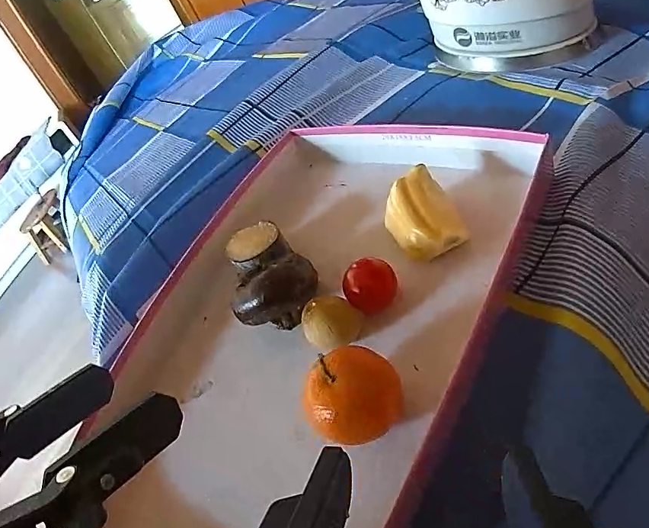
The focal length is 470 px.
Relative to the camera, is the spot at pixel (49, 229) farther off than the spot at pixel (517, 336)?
yes

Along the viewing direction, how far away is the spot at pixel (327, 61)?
approx. 45.3 centimeters

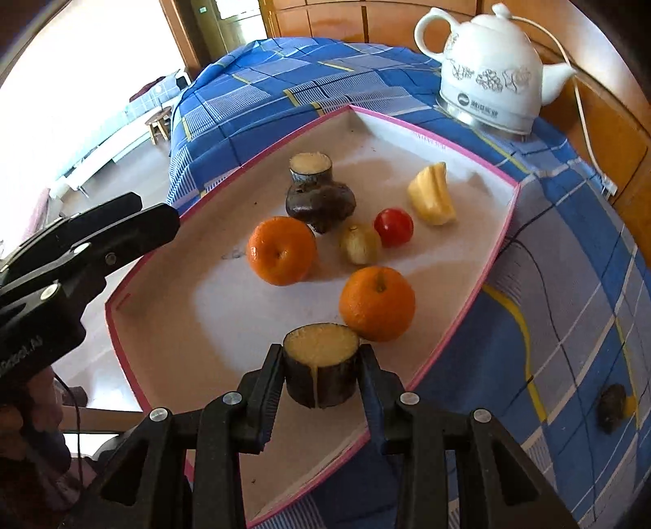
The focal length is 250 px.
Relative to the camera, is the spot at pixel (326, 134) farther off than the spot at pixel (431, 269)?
yes

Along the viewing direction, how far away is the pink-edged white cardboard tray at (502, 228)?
approx. 13.4 centimeters

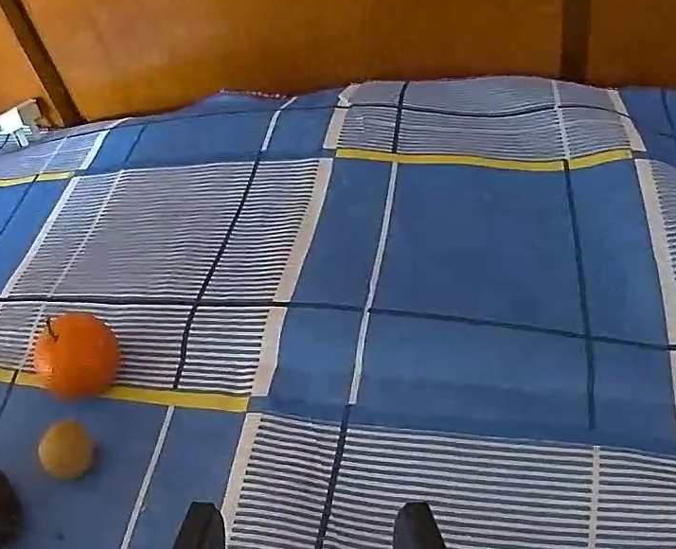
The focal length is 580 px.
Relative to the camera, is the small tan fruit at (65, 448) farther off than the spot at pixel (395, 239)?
no

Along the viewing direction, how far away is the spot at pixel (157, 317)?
approx. 26.6 centimeters

